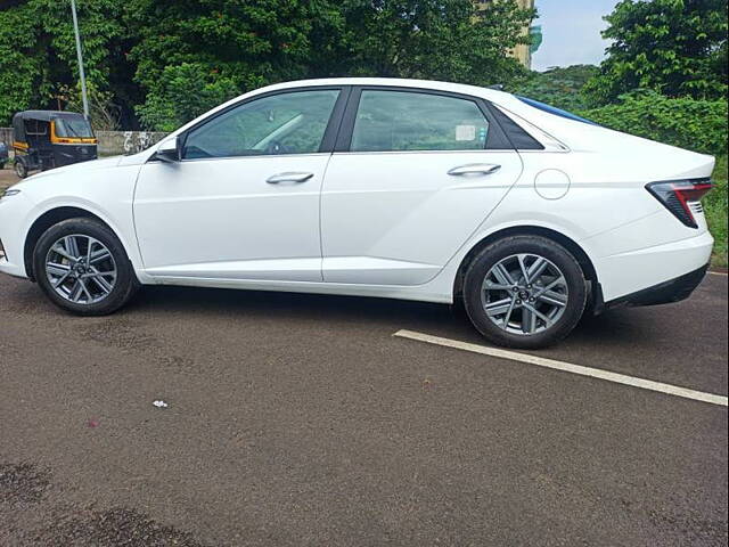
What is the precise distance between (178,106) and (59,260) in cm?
892

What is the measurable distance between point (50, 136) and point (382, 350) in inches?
402

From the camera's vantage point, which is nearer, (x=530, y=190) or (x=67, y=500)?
(x=67, y=500)

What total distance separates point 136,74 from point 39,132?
2.77m

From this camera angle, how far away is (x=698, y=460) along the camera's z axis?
245 centimetres

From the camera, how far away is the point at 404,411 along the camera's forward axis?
2873mm

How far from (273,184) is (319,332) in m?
1.04

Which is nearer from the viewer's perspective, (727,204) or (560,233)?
(560,233)

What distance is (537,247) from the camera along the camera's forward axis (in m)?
3.46

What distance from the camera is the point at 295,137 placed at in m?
3.80

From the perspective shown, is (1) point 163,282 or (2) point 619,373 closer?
(2) point 619,373

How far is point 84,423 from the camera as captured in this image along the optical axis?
2.71 meters

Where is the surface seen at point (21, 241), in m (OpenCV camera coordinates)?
(-2.46, -0.23, 4.11)

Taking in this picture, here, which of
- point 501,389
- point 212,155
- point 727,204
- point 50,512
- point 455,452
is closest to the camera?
point 50,512

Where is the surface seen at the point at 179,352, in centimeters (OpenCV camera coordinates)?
(-114, 49, 355)

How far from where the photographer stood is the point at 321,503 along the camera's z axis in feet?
7.16

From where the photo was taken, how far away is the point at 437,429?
272cm

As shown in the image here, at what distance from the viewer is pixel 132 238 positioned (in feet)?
13.0

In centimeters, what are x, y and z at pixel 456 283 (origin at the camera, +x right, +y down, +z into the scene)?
(59, 6, 370)

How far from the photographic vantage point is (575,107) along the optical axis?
11.0 metres

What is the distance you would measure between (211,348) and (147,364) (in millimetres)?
405

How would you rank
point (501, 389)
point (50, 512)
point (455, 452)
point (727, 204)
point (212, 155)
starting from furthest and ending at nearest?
point (727, 204) > point (212, 155) > point (501, 389) > point (455, 452) > point (50, 512)

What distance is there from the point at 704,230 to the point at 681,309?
133 cm
